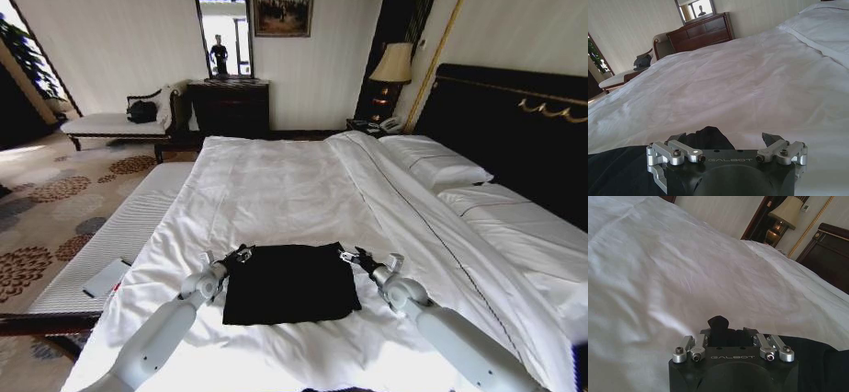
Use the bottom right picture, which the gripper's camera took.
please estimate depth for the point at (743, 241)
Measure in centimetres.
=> 158.9 cm
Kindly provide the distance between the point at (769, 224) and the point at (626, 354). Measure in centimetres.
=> 373.6 cm
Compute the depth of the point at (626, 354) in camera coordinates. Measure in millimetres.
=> 148 mm
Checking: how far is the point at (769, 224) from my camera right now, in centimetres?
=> 334.9 cm
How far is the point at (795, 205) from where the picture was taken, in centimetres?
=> 206.7 cm
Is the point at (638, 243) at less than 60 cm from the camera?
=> yes
